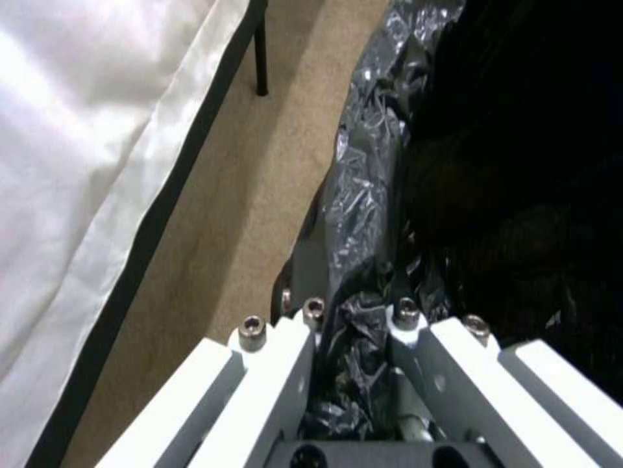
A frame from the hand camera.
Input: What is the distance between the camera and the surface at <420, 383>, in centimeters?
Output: 9.2 cm
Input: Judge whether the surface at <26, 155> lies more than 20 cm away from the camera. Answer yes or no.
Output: No
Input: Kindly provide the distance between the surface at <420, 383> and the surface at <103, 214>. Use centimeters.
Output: 17.2 cm
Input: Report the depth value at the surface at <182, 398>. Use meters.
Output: 0.069 m
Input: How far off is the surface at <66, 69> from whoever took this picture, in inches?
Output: 5.1 in
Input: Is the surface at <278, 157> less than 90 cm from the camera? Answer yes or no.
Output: Yes
